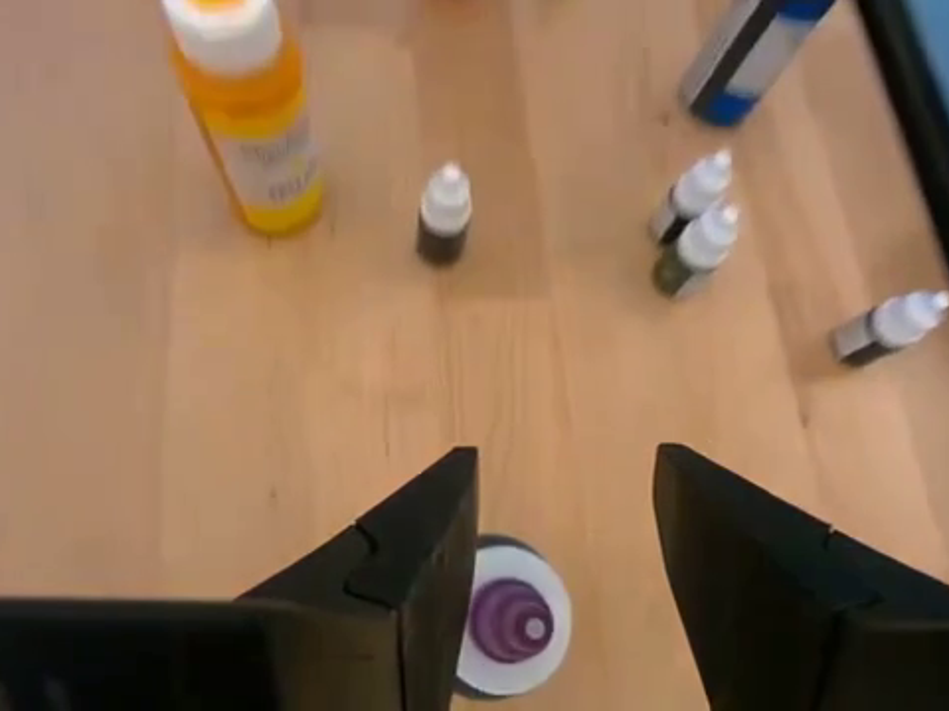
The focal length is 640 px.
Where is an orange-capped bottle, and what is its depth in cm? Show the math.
Position in the image: (240, 62)
Opposite edges: (201, 122), (305, 99)
Size in the image = √((305 − 201)² + (122 − 99)²) = 107 px
Real size ≈ 3.1 cm
Depth = focal length × real size / size in the image = 640 × 3.1 / 107 = 18.5 cm
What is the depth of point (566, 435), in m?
0.24
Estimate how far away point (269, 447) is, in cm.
22.2
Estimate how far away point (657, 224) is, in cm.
27.4
